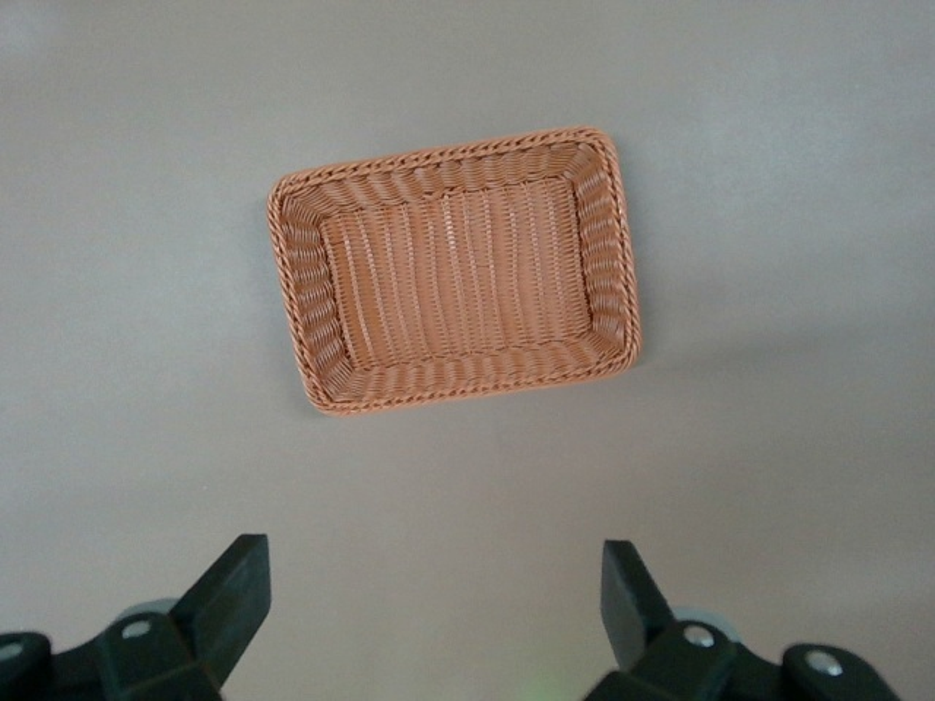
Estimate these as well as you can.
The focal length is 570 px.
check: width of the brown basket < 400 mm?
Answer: Yep.
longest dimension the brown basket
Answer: 344 mm.
